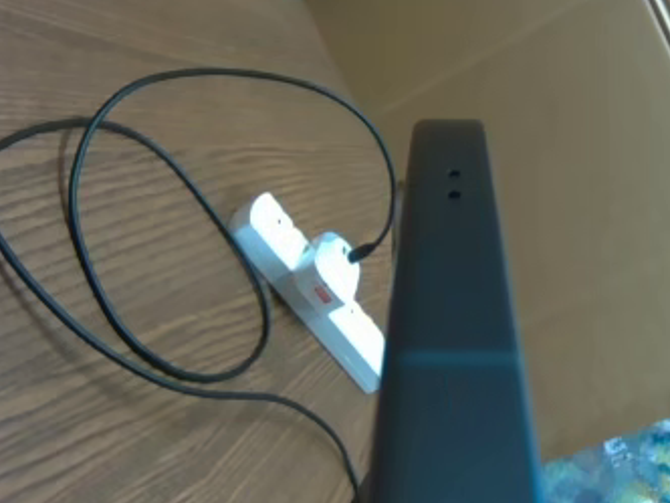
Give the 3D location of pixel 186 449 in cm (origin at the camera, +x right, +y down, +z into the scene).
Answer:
(-8.4, 11.5, 39.7)

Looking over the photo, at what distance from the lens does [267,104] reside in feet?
2.36

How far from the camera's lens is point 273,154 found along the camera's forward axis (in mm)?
680

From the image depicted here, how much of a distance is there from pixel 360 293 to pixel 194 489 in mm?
340

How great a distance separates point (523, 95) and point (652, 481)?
2.036ft

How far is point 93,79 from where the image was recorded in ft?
1.60

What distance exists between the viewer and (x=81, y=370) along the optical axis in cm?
36.5

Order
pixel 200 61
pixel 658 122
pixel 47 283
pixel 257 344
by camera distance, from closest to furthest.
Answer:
pixel 47 283 → pixel 257 344 → pixel 200 61 → pixel 658 122

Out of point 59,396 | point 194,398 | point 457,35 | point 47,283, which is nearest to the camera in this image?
point 59,396

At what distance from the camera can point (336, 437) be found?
53.2 cm

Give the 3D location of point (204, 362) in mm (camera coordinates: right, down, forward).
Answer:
(-82, 73, 445)

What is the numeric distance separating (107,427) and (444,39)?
75.4 centimetres

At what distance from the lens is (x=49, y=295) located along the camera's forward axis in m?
0.36

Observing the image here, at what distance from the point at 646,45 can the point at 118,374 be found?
0.79m

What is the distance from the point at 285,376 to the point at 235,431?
85 mm

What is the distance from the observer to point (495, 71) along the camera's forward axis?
919 mm

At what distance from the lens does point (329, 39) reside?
100.5 centimetres

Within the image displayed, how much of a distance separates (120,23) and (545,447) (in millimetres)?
814

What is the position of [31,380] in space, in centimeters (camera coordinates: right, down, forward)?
(-14.2, 6.2, 33.8)

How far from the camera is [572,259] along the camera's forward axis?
0.92 meters

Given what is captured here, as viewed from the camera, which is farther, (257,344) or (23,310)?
(257,344)

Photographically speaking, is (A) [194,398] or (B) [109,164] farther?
(B) [109,164]
